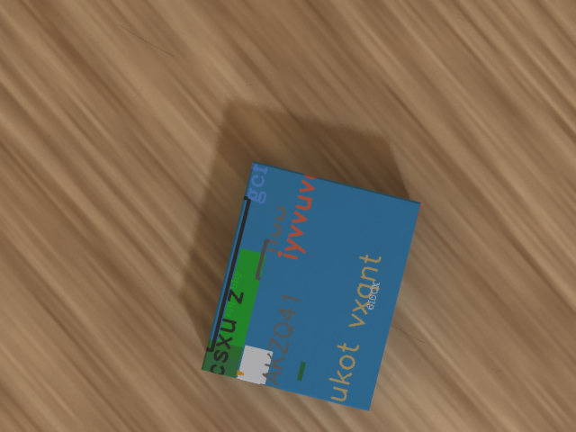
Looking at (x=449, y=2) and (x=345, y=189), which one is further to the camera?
(x=449, y=2)

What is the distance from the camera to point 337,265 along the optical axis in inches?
12.19

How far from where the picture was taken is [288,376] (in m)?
0.310

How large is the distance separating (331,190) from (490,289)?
87 millimetres

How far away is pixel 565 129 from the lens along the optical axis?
335 mm

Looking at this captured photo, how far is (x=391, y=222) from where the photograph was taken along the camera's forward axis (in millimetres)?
309

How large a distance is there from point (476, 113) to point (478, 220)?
0.151ft

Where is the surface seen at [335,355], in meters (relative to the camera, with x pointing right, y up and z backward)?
(0.019, -0.056, -0.310)

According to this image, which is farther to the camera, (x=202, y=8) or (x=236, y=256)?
(x=202, y=8)

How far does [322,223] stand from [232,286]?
0.144 ft

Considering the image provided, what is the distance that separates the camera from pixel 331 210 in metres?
0.309

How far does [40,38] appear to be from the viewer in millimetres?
335

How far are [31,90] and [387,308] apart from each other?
0.178m

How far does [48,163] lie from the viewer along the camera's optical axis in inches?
13.20

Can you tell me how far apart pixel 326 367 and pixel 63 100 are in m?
0.160

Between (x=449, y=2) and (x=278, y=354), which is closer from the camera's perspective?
(x=278, y=354)

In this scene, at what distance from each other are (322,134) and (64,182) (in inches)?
4.48

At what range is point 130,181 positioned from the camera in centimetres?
33.5

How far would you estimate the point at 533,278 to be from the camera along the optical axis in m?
0.336

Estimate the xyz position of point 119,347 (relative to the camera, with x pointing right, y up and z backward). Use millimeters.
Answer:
(-73, -57, -336)

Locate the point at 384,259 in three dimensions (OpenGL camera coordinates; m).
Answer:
(0.039, -0.017, -0.310)
